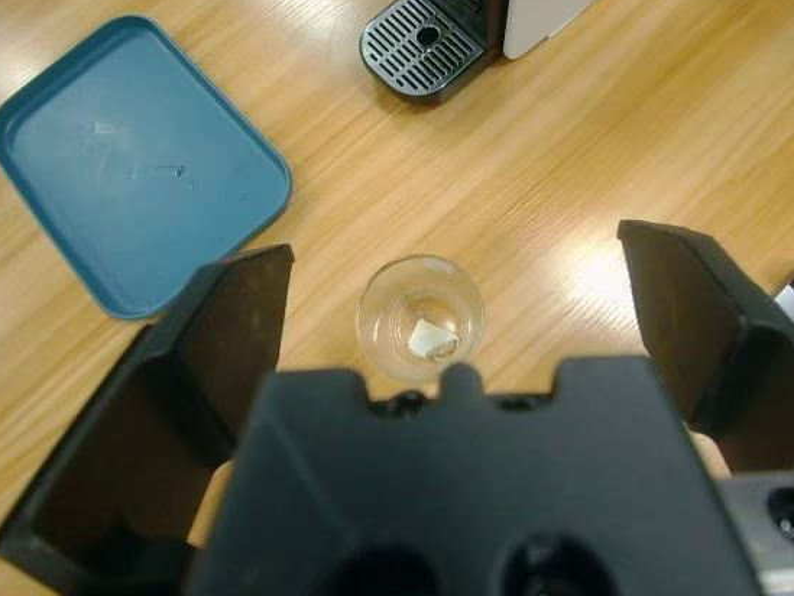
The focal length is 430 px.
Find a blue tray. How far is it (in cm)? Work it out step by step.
Position in the image: (133, 161)
Opposite edges: (48, 233), (222, 94)
Size in the image = √((222 - 48)² + (233 - 94)²) = 223 px
Physical size ≈ 17.1 cm
Distance = focal length × physical size / size in the image = 430 × 17.1 / 223 = 33.0 cm
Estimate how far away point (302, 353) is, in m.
0.31
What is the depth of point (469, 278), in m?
0.31
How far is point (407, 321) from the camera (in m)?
0.31
